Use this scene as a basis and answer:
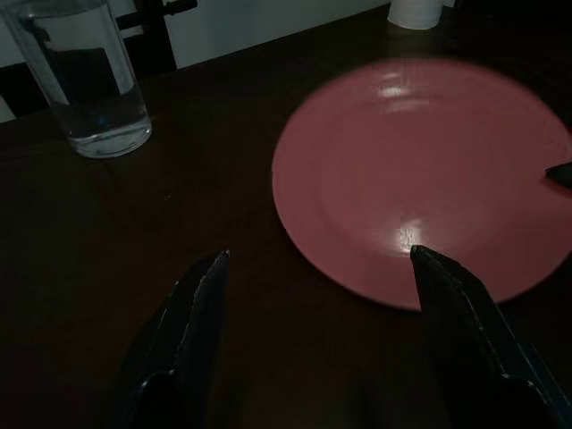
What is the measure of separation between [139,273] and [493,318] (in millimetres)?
204

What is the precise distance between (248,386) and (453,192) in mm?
183

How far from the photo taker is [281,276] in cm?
22.0

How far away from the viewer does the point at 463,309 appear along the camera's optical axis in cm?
7.8

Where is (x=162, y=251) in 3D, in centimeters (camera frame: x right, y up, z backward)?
(-8.2, -2.4, -23.9)

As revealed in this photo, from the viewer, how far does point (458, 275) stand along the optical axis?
0.280 ft

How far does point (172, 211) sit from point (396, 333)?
0.174 meters

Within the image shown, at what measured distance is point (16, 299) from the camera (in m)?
0.219

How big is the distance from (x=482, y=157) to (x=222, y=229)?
200mm

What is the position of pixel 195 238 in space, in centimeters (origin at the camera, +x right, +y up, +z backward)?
(-6.2, -1.6, -24.5)

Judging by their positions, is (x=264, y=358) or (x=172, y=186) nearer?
(x=264, y=358)

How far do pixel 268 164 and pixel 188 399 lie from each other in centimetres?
24.1

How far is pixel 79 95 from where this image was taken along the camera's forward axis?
28.8cm

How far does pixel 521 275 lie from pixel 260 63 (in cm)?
38.3

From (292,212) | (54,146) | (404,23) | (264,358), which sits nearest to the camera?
(264,358)

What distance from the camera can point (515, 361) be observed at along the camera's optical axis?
0.214 feet

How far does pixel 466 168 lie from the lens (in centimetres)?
26.6

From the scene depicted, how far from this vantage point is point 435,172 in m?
0.265

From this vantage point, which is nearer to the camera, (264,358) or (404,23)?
(264,358)

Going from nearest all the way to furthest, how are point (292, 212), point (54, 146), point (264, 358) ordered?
point (264, 358) < point (292, 212) < point (54, 146)

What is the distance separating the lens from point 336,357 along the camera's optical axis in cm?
18.3

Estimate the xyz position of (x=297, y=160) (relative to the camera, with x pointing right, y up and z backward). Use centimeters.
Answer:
(0.8, 4.2, -28.3)

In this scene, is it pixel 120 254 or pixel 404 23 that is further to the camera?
pixel 404 23
